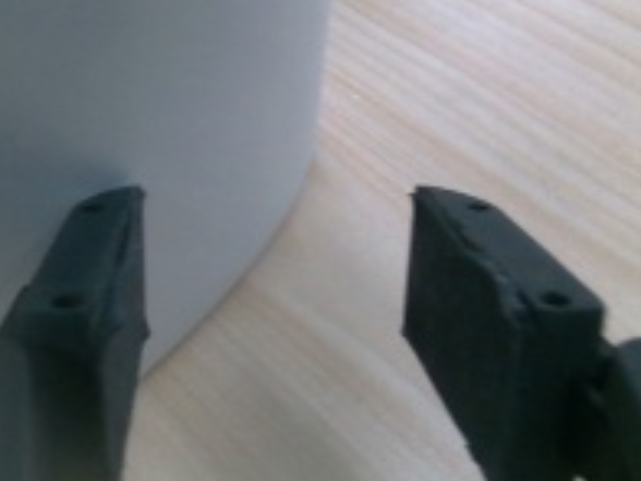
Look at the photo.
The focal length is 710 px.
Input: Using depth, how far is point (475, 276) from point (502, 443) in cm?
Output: 1.9 cm.
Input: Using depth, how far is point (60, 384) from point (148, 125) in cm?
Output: 3.9 cm.
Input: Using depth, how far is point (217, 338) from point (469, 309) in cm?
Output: 8.5 cm.
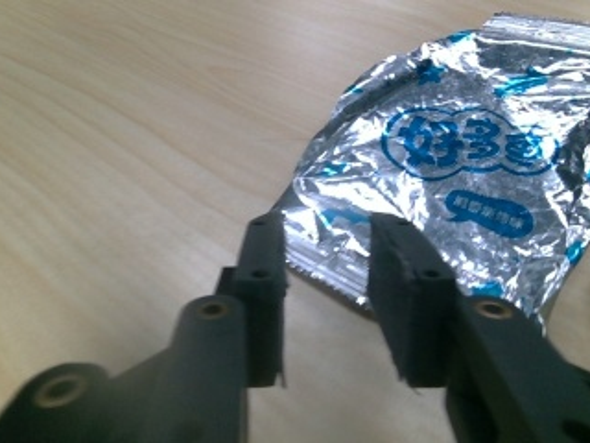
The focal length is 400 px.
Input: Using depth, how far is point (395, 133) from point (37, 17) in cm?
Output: 23.9 cm.
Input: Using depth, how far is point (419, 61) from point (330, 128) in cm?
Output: 5.6 cm.
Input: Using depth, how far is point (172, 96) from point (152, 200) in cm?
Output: 6.4 cm.
